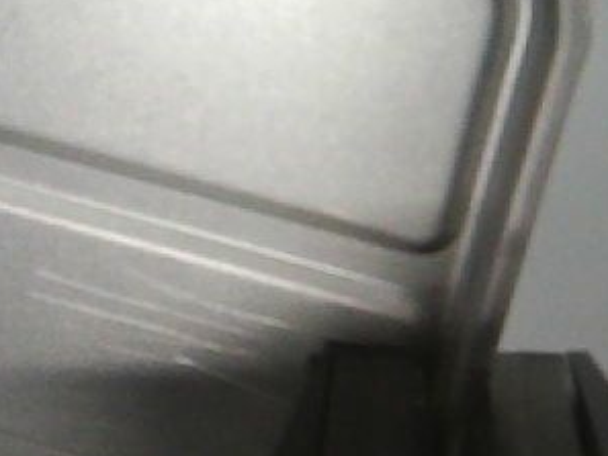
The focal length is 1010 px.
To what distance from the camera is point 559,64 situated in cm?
9.9

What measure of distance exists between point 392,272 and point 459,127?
1.9cm

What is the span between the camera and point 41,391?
5.37 inches

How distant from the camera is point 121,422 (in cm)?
13.5

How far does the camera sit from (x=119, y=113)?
120 mm

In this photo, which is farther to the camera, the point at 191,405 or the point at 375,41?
the point at 191,405

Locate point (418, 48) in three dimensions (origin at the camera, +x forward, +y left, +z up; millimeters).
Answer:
(106, -12, 19)

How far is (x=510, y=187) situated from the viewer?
0.351 ft

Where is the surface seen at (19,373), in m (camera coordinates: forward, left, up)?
(0.136, 0.035, -0.018)

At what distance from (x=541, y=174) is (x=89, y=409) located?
66 millimetres

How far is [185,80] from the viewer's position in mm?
116

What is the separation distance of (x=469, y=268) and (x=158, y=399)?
0.045m

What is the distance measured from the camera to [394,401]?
10.2cm

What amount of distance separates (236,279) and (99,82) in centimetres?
2.8

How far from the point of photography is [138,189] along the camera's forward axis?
123mm

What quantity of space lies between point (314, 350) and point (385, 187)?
0.022 meters

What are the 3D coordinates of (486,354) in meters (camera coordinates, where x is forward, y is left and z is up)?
(0.110, -0.020, -0.014)

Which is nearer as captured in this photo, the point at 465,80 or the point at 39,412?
the point at 465,80

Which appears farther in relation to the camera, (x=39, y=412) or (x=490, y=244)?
(x=39, y=412)

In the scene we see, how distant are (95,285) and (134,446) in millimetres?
24

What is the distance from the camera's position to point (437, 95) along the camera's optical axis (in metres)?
0.108
